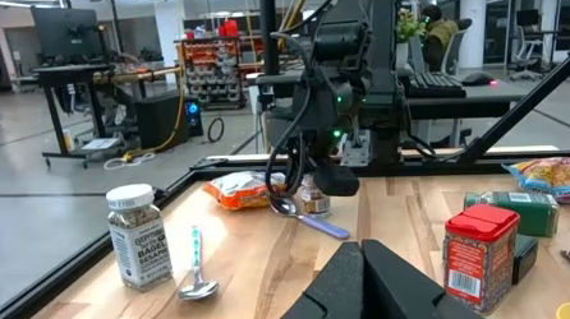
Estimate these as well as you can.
1. Is the light-blue handle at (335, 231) to the right of the small spice jar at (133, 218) or to the left of it, in the image?
Right
2. Is the small spice jar narrow enough to go between the gripper's fingers at their full opening of 0.026 m?
No
